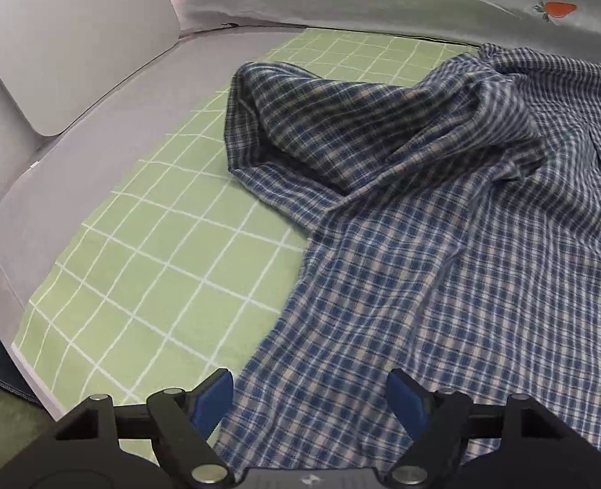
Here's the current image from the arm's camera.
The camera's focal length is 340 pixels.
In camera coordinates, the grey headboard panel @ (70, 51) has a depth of 0.42 m.
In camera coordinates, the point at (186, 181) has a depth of 0.34 m.
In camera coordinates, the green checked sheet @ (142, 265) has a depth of 0.28 m.
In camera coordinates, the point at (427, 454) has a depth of 0.06 m.
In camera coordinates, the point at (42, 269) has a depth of 0.34 m.
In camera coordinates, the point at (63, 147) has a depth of 0.49 m.
